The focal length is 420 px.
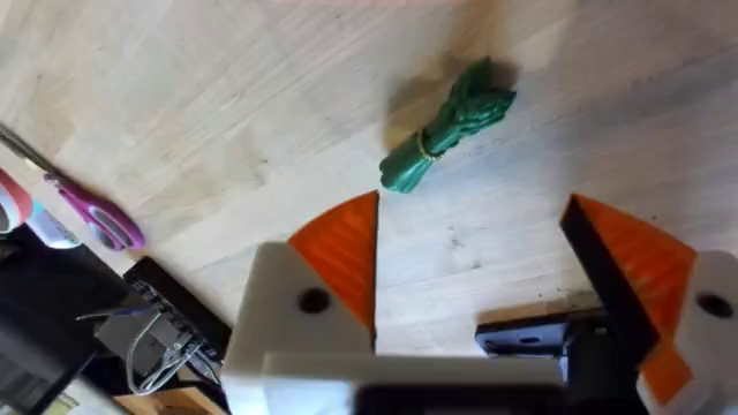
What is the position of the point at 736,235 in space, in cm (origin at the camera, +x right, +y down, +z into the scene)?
(20.2, 1.3, 22.9)

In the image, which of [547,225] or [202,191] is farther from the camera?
[202,191]

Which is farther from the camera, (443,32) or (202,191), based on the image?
(202,191)

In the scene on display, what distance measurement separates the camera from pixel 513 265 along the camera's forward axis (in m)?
0.293

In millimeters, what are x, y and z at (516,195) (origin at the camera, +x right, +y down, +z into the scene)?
(95, -10, 265)

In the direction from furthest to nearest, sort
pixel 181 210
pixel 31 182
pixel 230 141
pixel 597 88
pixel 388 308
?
pixel 31 182
pixel 181 210
pixel 388 308
pixel 230 141
pixel 597 88

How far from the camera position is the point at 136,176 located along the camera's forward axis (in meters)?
0.398

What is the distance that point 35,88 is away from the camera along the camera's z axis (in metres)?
0.388

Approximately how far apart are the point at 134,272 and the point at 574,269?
0.435 meters

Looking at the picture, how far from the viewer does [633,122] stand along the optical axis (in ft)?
0.720

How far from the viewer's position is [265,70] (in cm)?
28.4

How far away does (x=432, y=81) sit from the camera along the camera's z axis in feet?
0.809

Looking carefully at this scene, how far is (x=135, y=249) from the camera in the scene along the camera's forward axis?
0.462m

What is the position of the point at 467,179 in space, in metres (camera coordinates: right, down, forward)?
(0.066, -0.021, 0.272)

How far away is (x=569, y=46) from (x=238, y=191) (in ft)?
0.861

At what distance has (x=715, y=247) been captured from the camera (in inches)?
9.32

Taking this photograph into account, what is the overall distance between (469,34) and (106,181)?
375mm

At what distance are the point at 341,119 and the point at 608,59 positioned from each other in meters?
0.156

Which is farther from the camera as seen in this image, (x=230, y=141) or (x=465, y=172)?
(x=230, y=141)

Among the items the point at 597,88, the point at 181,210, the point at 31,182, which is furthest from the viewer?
the point at 31,182

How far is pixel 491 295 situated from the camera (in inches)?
12.41

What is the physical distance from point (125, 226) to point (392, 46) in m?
0.333

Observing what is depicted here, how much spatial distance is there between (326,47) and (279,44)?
34mm
